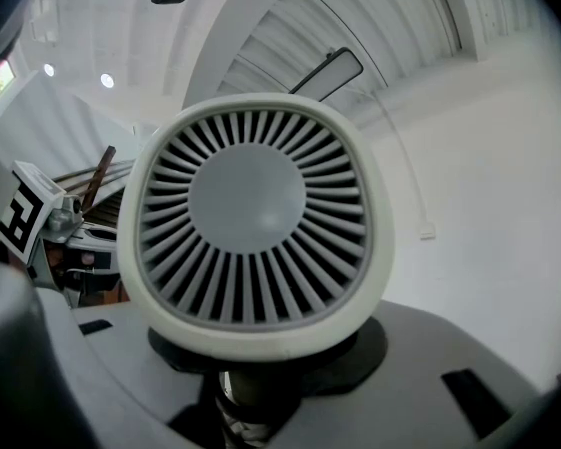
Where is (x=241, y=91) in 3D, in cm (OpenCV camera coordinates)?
(-28.5, -101.3, 88.2)

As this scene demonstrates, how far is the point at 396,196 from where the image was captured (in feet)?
2.189

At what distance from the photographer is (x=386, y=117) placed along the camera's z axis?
2.365ft

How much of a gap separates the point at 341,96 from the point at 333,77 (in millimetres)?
421

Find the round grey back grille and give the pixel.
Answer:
(248,219)

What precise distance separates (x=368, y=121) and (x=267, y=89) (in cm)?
77.1

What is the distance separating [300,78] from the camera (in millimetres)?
784

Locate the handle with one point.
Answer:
(244, 399)

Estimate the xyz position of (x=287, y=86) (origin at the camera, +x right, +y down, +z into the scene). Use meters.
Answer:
(0.068, -1.003, 0.853)

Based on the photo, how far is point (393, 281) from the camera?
2.013ft

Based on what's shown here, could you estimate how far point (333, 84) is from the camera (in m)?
0.596

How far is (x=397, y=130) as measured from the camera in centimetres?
66.9

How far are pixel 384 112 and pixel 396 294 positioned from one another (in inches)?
41.85

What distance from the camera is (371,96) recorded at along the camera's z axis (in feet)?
2.641

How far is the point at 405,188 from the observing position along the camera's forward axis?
63.4cm
